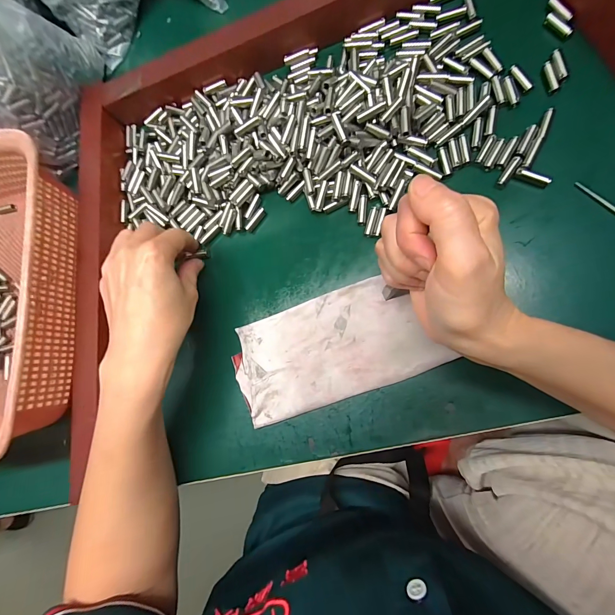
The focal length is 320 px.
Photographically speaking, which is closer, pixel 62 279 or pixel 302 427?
pixel 302 427

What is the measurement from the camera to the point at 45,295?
283 mm

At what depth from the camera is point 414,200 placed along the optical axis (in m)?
0.154

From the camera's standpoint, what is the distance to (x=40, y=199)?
28.3 centimetres

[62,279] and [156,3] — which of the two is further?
[156,3]

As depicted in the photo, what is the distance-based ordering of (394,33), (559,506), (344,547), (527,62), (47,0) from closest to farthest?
(559,506) → (344,547) → (527,62) → (394,33) → (47,0)

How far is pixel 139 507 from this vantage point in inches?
9.03

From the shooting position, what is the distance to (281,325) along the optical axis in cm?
27.7

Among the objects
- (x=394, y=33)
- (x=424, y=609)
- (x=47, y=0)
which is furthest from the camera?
(x=47, y=0)

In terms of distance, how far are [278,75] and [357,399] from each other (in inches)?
12.34

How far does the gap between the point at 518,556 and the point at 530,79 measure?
1.130ft

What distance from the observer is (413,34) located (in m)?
0.279

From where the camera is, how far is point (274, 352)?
0.275 m

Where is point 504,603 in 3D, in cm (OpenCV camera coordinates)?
(10.6, 16.0, 17.0)

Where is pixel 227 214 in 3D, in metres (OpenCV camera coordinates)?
(-0.075, -0.088, 0.298)

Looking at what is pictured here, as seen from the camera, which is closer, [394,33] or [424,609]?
[424,609]

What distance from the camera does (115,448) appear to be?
213 mm

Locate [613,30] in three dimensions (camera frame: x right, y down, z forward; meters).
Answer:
(0.223, -0.201, 0.229)

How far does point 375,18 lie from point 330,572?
1.420 ft

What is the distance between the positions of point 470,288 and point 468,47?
245 millimetres

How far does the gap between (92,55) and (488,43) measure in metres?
0.402

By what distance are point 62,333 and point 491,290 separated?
13.88 inches

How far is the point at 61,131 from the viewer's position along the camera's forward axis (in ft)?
1.070
